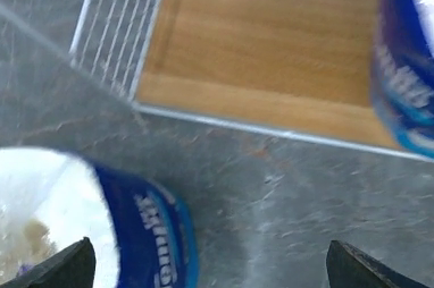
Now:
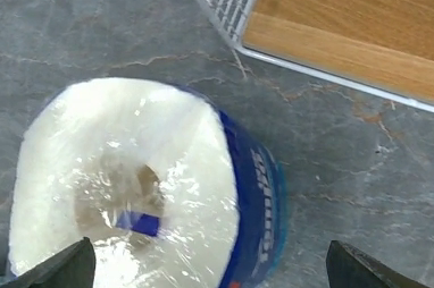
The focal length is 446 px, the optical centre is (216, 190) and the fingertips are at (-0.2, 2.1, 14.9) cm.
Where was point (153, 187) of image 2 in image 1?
[42, 240]
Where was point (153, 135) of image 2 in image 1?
[36, 195]
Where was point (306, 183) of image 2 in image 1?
[210, 218]
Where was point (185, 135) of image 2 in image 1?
[64, 191]
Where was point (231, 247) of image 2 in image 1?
[115, 284]
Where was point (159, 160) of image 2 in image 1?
[43, 216]
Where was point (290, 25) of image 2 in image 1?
[175, 81]
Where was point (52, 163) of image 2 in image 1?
out of view
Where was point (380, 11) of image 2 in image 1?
[248, 61]
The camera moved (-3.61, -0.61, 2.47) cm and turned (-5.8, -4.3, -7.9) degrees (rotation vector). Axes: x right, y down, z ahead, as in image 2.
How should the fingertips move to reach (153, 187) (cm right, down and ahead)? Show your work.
Match in image 1: (42, 240)
Lens distortion: small
Without the rotation = (42, 240) rotated by (5.8, 4.3, 7.9) degrees = (78, 173)
Disparity in x = 78 − 153 = -75 px
Pixels from centre = 78 − 216 = -138 px
Depth = (focal length × move right − pixels from centre × move ahead) / disparity = (446 × (-3.61) − (-138) × 2.47) / (-75) = (-1610.06 − (-340.86)) / (-75) = -1269.2 / (-75) = 16.9 cm
Right of the camera = (x − centre x) × depth / focal length = (153 − 216) × 16.9 / 446 = -2.4 cm
Down from the camera = (y − centre y) × depth / focal length = (187 − 190) × 16.9 / 446 = -0.1 cm
From the fingertips = (right, down, depth) − fingertips = (-2.4, -0.1, 16.9) − (-0.2, 2.1, 14.9) = (-2.2, -2.2, 2.0) cm
Between the fingers? no
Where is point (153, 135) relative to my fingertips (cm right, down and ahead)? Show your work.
Match in image 1: (36, 195)
Lens distortion: small
Without the rotation = (36, 195) rotated by (5.8, 4.3, 7.9) degrees = (77, 128)
Disparity in x = 77 − 153 = -76 px
Pixels from centre = 77 − 216 = -139 px
Depth = (focal length × move right − pixels from centre × move ahead) / disparity = (446 × (-3.61) − (-139) × 2.47) / (-76) = (-1610.06 − (-343.33)) / (-76) = -1266.73 / (-76) = 16.7 cm
Right of the camera = (x − centre x) × depth / focal length = (153 − 216) × 16.7 / 446 = -2.4 cm
Down from the camera = (y − centre y) × depth / focal length = (135 − 190) × 16.7 / 446 = -2.1 cm
From the fingertips = (right, down, depth) − fingertips = (-2.4, -2.1, 16.7) − (-0.2, 2.1, 14.9) = (-2.2, -4.2, 1.8) cm
Between the fingers? no
